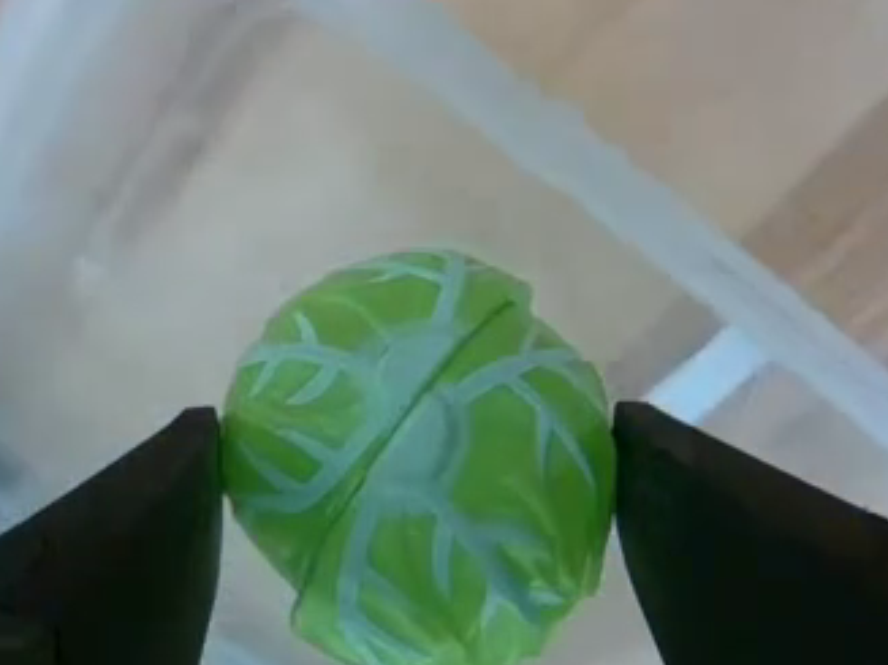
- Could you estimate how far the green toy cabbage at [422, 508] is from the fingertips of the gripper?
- 1.6cm
